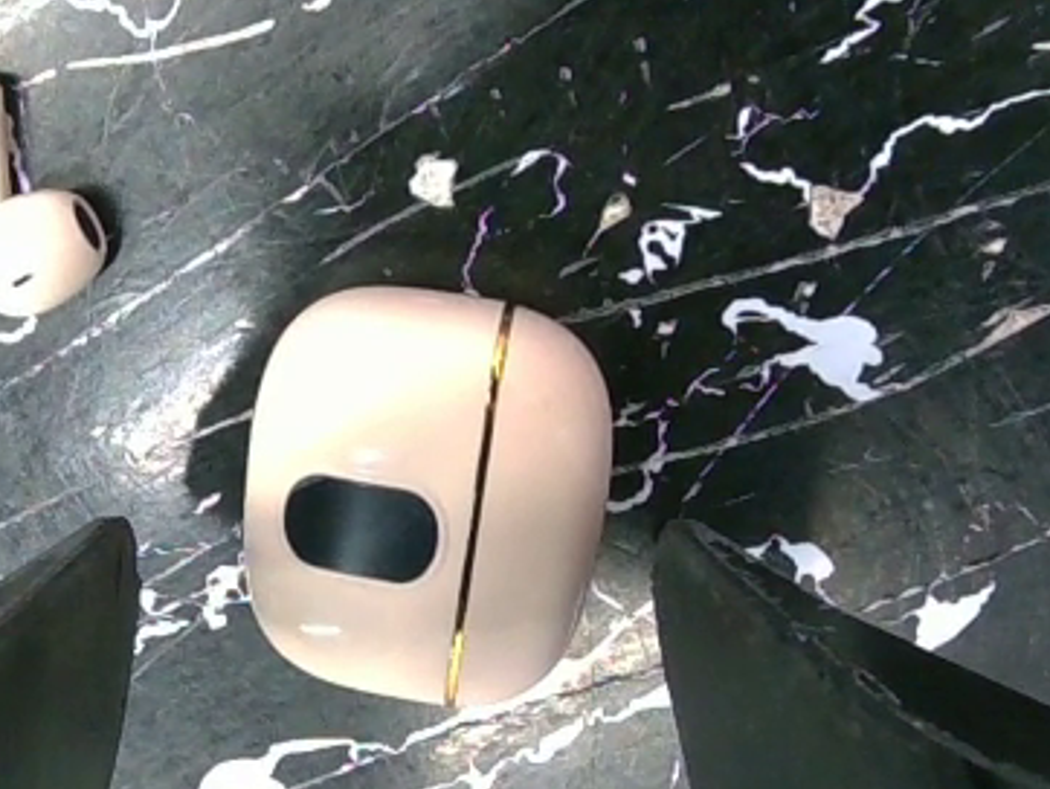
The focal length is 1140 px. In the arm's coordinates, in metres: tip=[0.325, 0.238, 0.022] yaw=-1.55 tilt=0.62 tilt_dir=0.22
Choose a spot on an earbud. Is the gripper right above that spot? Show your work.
Earbud: at (30, 248)
Going straight down, the gripper lands at: (386, 540)
Error right in the picture ≈ -0.046 m
Error up in the picture ≈ 0.038 m
Picture right, in the arm's axes = (cos(yaw), sin(yaw)) = (cos(-1.55), sin(-1.55)) = (0.021, -1.000)
Picture up, in the arm's axes = (-sin(yaw), cos(yaw)) = (1.000, 0.021)
Move = error right × picture right + error up × picture up = -0.046 × (0.021, -1.000) + 0.038 × (1.000, 0.021) = (0.037, 0.047) m
Goal = tip + move = (0.325, 0.238) + (0.037, 0.047) = (0.362, 0.285) m
Distance to move = √(0.037² + 0.047²) = 0.060 m
Lined up (within 0.02 m)? 0.060 ≥ 0.02, so no
